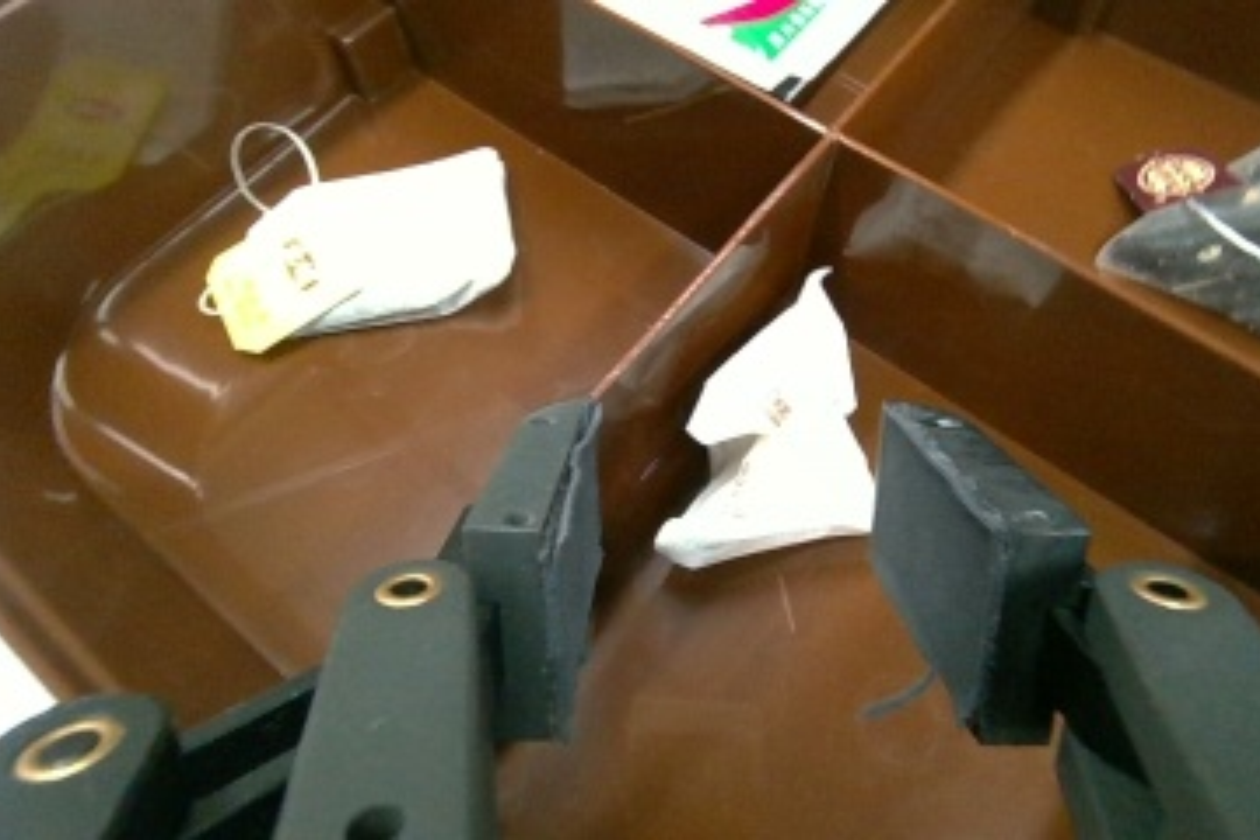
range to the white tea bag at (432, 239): 16.4 centimeters
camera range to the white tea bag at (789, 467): 13.7 centimeters
